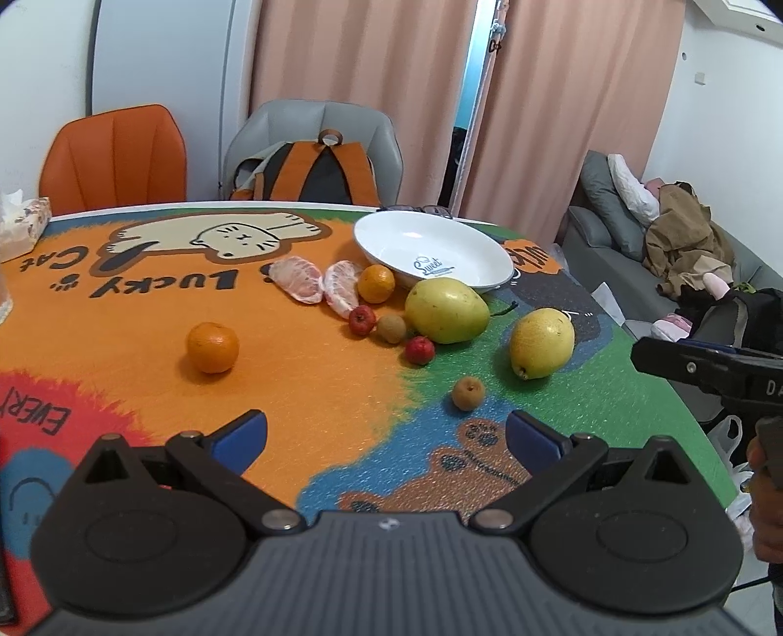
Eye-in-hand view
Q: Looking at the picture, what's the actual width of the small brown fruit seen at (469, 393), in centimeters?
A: 2.8cm
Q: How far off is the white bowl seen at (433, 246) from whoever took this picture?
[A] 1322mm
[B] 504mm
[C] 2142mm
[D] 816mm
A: B
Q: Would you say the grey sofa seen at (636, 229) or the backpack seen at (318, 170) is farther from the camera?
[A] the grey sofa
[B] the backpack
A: A
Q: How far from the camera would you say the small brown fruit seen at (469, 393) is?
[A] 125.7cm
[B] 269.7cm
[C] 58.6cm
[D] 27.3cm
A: D
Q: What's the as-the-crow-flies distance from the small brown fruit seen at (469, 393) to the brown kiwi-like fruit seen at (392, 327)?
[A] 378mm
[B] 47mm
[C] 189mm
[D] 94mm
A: D
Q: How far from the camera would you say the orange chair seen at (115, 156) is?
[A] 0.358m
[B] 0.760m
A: B
